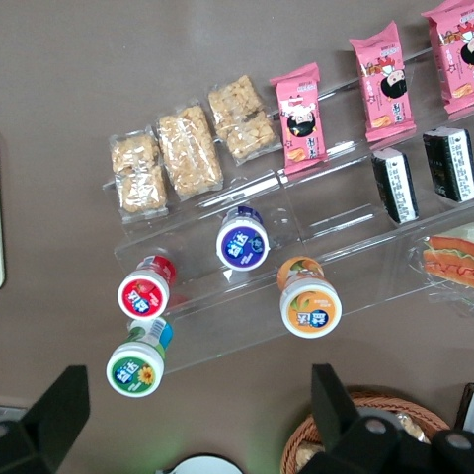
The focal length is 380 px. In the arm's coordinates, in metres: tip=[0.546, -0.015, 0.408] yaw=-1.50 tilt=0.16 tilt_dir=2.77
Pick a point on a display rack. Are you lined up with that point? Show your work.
Display rack: at (342, 232)
Going straight down, the gripper lands at: (235, 224)
Offset right in the image ~ 0.148 m
Offset up in the image ~ -0.053 m
Image right, in the arm's axes = (cos(yaw), sin(yaw)) = (cos(-1.50), sin(-1.50)) = (0.071, -0.997)
Image up, in the arm's axes = (-sin(yaw), cos(yaw)) = (0.997, 0.071)
Move = offset right * image right + offset up * image up = 0.148 * (0.071, -0.997) + (-0.053) * (0.997, 0.071) = (-0.042, -0.151) m
Target = tip + move = (0.546, -0.015) + (-0.042, -0.151) = (0.504, -0.166) m
Distance to move = sqrt((-0.042)**2 + (-0.151)**2) = 0.157 m
Lined up (within 0.02 m)? 0.157 >= 0.02, so no
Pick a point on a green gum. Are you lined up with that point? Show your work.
Green gum: at (136, 368)
Going straight down, the gripper lands at: (235, 224)
Offset right in the image ~ -0.097 m
Offset up in the image ~ -0.132 m
Image right, in the arm's axes = (cos(yaw), sin(yaw)) = (cos(-1.50), sin(-1.50)) = (0.071, -0.997)
Image up, in the arm's axes = (-sin(yaw), cos(yaw)) = (0.997, 0.071)
Move = offset right * image right + offset up * image up = -0.097 * (0.071, -0.997) + (-0.132) * (0.997, 0.071) = (-0.138, 0.087) m
Target = tip + move = (0.546, -0.015) + (-0.138, 0.087) = (0.408, 0.072) m
Distance to move = sqrt((-0.138)**2 + 0.087**2) = 0.163 m
Lined up (within 0.02 m)? 0.163 >= 0.02, so no
